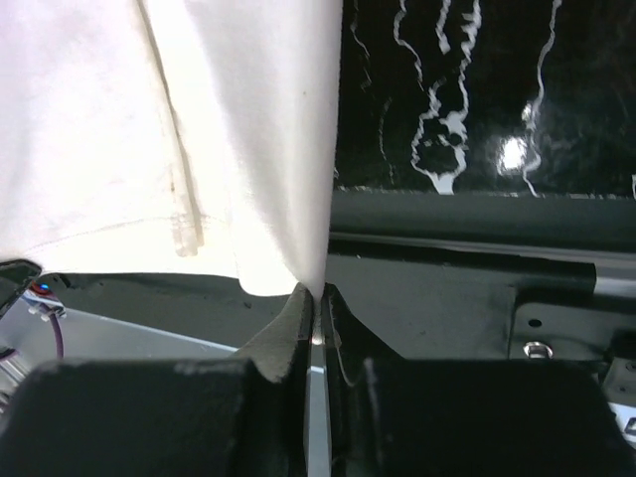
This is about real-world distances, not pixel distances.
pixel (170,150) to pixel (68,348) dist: 483mm.
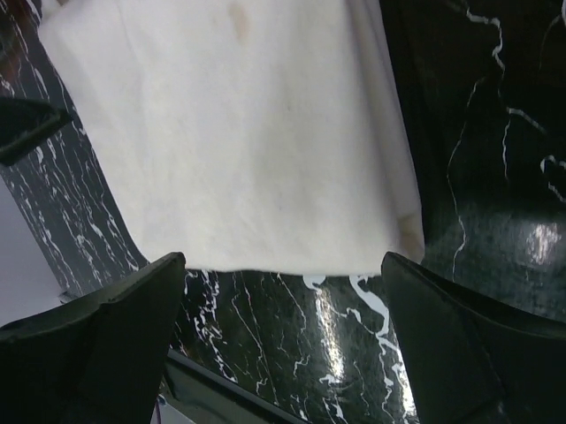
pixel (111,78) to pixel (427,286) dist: 240mm.
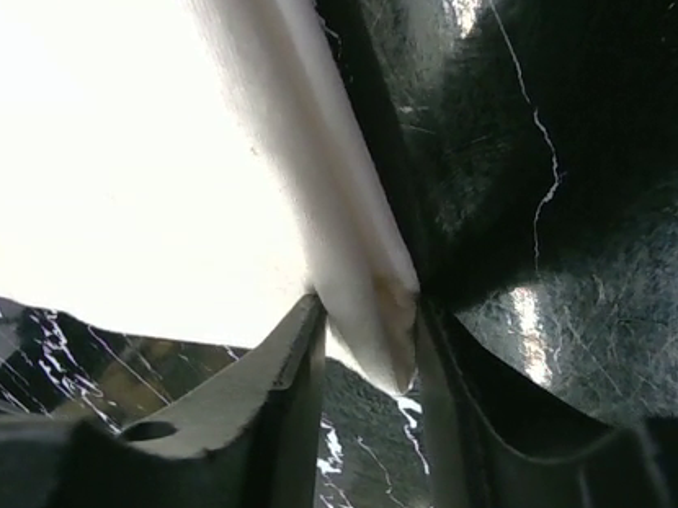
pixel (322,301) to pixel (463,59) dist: 64mm.
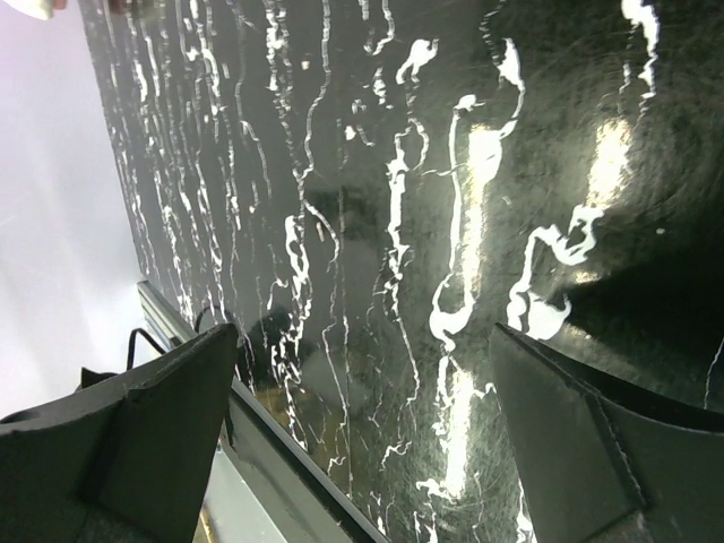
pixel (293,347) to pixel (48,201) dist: 575mm.
